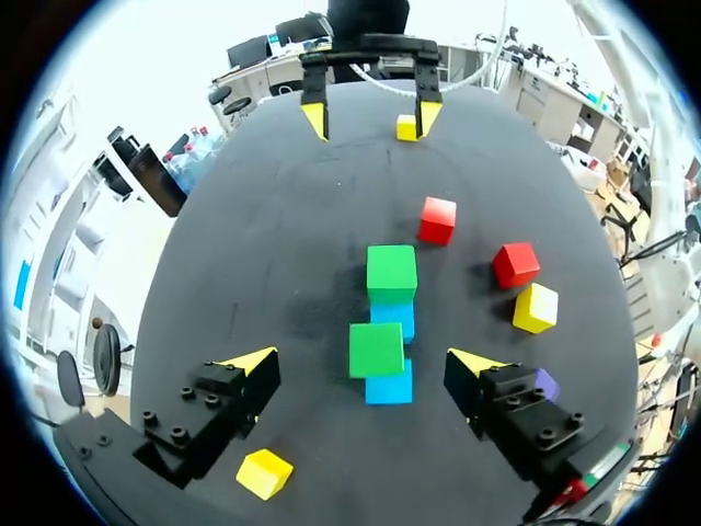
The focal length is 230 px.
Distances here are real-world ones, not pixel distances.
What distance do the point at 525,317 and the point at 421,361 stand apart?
95 millimetres

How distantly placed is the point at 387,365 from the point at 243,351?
14.2 cm

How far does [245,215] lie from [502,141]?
0.419m

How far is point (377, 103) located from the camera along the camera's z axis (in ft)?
1.266

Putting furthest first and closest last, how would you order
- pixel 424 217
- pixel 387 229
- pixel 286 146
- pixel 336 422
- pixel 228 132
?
1. pixel 228 132
2. pixel 286 146
3. pixel 387 229
4. pixel 424 217
5. pixel 336 422

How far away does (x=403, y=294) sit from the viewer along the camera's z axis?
14.4cm

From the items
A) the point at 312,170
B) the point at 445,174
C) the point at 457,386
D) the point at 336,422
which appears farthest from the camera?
the point at 312,170

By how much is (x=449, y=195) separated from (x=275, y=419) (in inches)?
11.34

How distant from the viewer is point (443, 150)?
28.8cm

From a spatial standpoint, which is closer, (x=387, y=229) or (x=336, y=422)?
(x=336, y=422)

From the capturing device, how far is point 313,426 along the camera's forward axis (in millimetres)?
149

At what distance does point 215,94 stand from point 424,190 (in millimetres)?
2569

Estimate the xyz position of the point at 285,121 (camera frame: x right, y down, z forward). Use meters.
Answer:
(-0.159, -0.307, 0.393)

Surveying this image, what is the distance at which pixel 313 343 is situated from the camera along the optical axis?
183 mm

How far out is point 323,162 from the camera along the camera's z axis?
0.296m

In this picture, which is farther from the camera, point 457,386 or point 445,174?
point 445,174

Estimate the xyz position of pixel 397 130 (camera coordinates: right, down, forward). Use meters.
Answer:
(0.053, -0.203, 0.296)

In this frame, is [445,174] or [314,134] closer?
[445,174]

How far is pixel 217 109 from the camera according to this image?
5.770ft

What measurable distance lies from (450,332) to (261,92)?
3.431m

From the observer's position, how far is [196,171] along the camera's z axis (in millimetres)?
1297

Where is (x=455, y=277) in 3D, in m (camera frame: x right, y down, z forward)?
(0.085, 0.009, 0.198)

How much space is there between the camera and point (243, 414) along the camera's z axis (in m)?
0.065
